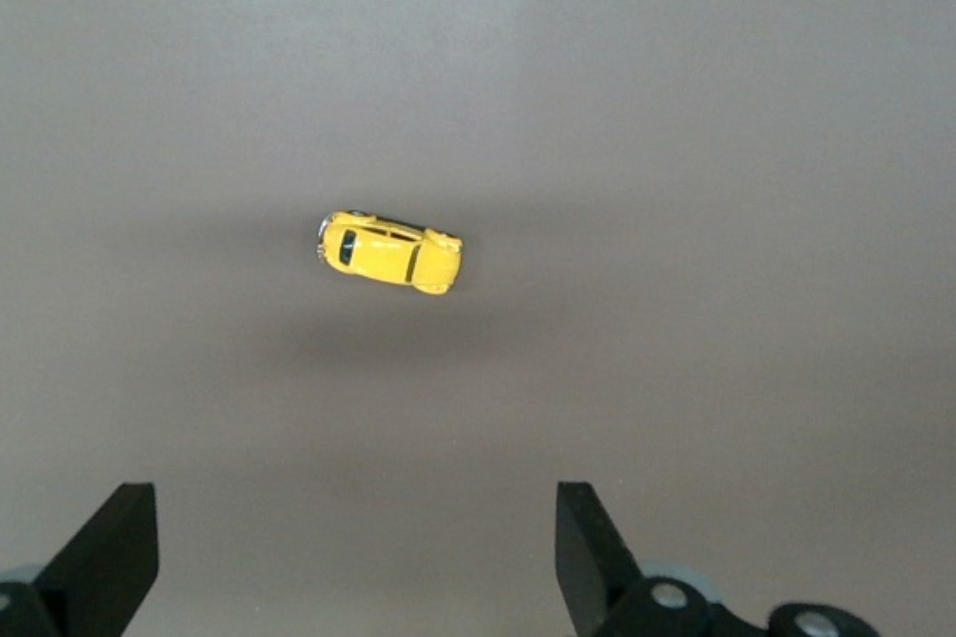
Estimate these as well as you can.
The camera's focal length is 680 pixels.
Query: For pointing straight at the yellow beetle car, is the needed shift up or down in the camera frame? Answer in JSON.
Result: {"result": "up"}
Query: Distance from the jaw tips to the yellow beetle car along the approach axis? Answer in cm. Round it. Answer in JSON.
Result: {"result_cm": 34}
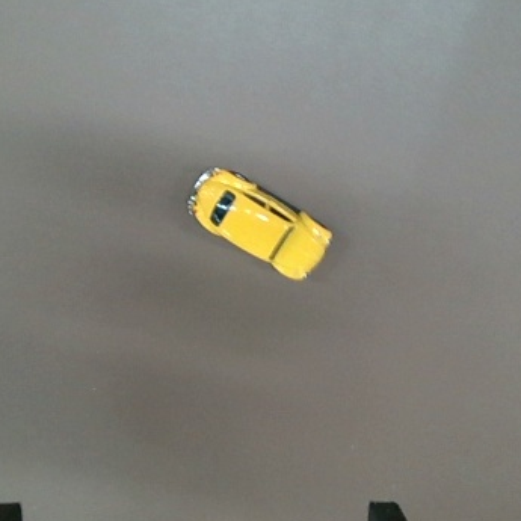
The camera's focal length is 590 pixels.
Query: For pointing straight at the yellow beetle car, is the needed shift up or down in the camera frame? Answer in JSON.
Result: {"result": "up"}
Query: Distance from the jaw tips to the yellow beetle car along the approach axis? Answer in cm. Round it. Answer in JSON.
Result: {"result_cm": 26}
